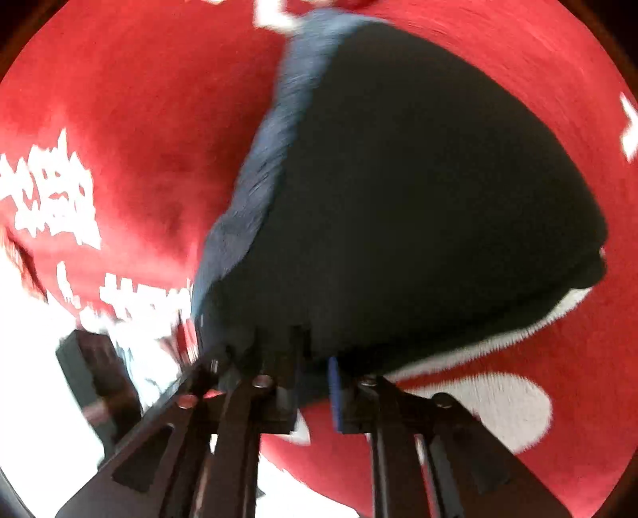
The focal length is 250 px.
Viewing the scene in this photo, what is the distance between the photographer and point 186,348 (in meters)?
0.756

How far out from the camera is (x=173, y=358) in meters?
0.713

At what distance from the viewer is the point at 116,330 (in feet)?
2.050

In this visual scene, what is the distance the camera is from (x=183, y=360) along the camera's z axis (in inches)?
28.80

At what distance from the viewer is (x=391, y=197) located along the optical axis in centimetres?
11.3

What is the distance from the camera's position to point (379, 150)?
0.373 ft

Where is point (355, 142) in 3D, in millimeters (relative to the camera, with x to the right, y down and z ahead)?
(23, -69, 120)

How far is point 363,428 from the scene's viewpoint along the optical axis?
0.069 metres

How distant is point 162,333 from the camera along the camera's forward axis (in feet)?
2.317

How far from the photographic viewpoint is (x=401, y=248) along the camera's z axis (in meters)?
0.113

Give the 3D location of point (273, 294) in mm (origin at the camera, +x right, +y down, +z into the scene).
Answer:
(-25, 16, 152)

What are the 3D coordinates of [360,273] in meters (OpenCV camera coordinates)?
(0.024, 0.002, 0.124)

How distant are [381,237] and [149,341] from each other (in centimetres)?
84.8
